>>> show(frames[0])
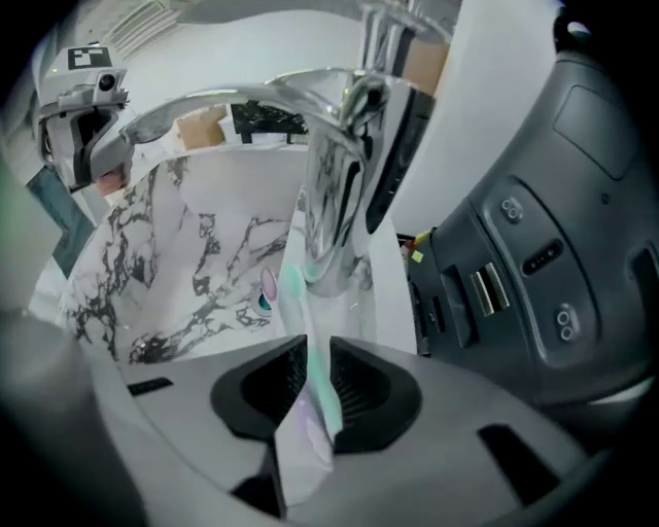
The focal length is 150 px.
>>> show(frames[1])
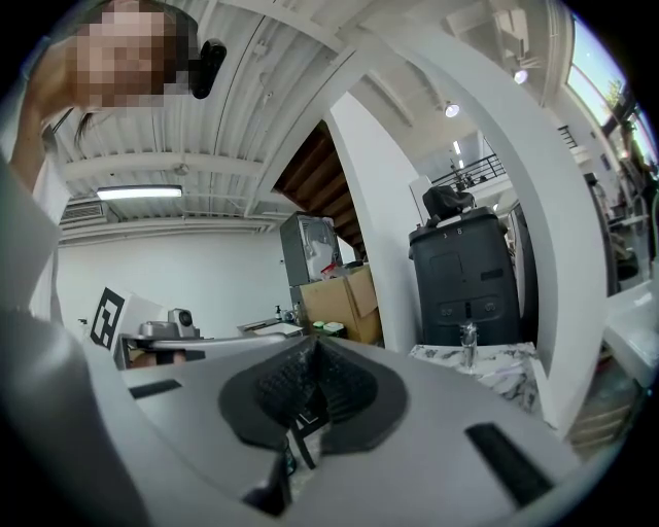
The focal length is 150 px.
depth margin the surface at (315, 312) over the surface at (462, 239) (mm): 517
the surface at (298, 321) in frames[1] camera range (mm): 1235
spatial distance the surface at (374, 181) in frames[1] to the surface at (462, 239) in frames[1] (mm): 791
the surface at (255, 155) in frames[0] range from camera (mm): 226
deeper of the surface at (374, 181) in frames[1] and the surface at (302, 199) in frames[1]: surface at (302, 199) in frames[1]
